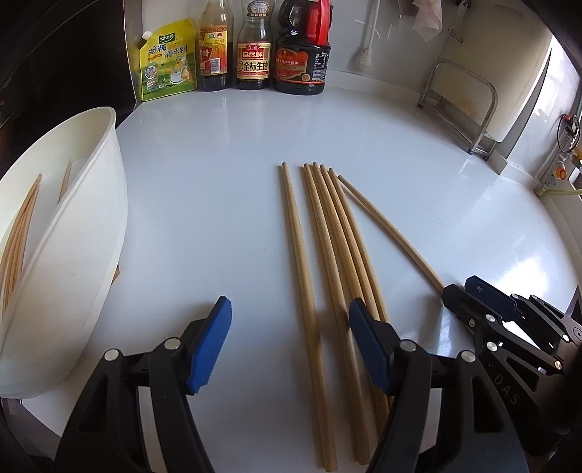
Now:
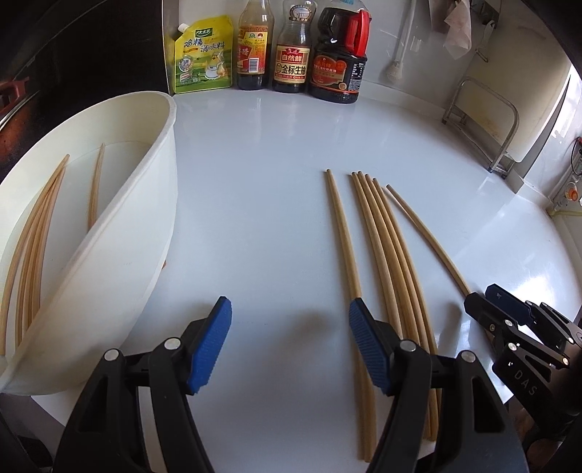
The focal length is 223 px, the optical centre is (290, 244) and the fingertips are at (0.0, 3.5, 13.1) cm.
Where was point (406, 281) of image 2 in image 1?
[359, 275]
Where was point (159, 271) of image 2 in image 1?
[110, 278]
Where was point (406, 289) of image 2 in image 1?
[359, 283]
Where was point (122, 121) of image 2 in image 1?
[84, 137]
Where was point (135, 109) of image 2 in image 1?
[93, 125]
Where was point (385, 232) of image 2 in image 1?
[337, 224]
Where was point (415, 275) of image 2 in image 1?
[371, 268]
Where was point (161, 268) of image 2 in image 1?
[113, 275]
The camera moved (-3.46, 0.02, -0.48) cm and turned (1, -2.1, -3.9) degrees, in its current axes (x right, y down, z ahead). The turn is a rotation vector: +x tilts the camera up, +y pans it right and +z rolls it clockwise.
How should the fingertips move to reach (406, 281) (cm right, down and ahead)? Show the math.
In image 1: (359, 275)
Lens distortion: too large to triangulate
Estimated depth ≈ 14.3 cm
Right of the camera ≈ 8.3 cm
Down from the camera ≈ 2.7 cm
Offset = (right, down, depth) − fingertips = (8.3, 2.7, 14.3) − (0.0, 3.5, 13.1) = (8.3, -0.8, 1.2) cm
Between the fingers? no
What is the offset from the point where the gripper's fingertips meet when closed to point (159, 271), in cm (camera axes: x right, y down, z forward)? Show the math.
In image 1: (110, 278)
Lens distortion: too large to triangulate
Estimated depth ≈ 11.8 cm
Right of the camera ≈ -8.0 cm
Down from the camera ≈ 1.7 cm
Offset = (right, down, depth) − fingertips = (-8.0, 1.7, 11.8) − (0.0, 3.5, 13.1) = (-8.0, -1.8, -1.3) cm
Between the fingers? no
